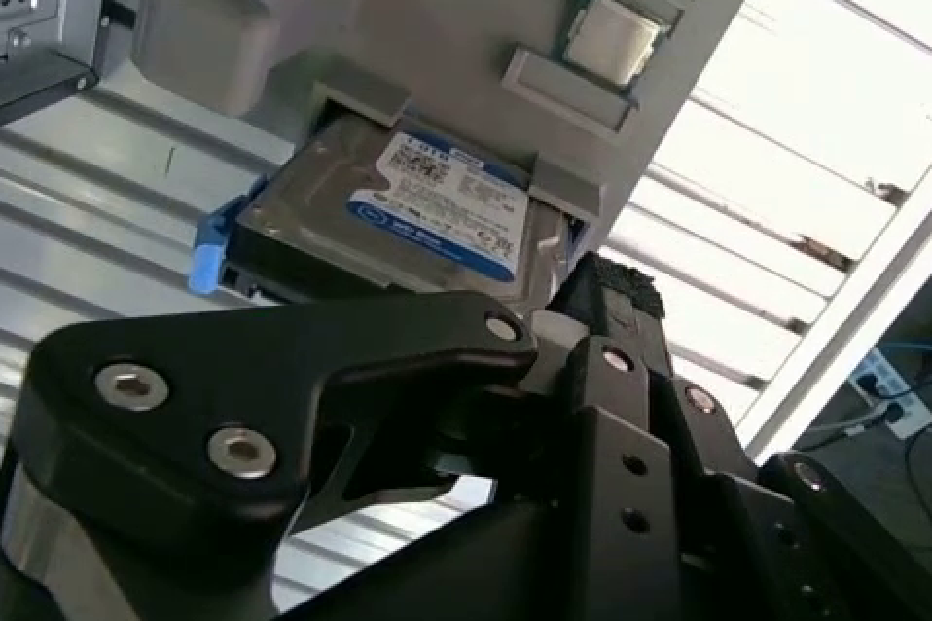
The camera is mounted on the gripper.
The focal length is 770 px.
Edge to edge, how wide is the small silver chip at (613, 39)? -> It measures about 3.4 centimetres.
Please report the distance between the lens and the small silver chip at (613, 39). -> The depth is 31.4 centimetres.
